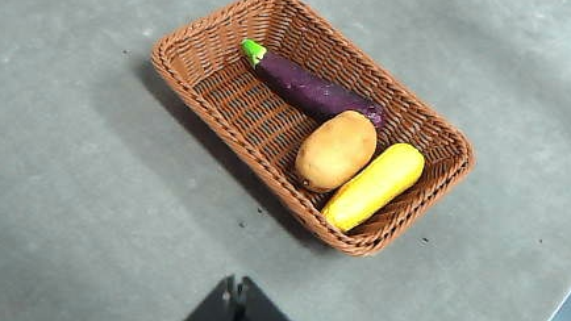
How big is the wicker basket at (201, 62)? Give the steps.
Actual span ≈ 29.2 cm
Edges: (218, 9), (418, 216)
Apparent span = sqrt((418 - 218)^2 + (216 - 9)^2) = 288 px
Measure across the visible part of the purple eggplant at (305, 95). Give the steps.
Actual span ≈ 3.6 cm
Edges: (300, 107), (315, 76)
Apparent span = sqrt((315 - 300)^2 + (107 - 76)^2) = 34 px
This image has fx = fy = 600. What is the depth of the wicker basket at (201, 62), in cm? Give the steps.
Depth = focal length * actual span / apparent span = 600 * 29.2 / 288 = 60.8 cm
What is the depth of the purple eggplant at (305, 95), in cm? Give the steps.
Depth = focal length * actual span / apparent span = 600 * 3.6 / 34 = 63.5 cm
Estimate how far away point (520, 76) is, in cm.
75.5
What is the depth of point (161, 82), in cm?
65.0
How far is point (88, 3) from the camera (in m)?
0.705
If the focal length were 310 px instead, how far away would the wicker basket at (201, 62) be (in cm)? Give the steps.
Depth = focal length * actual span / apparent span = 310 * 29.2 / 288 = 31.4 cm
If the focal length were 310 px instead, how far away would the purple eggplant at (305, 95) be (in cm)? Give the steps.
Depth = focal length * actual span / apparent span = 310 * 3.6 / 34 = 32.8 cm
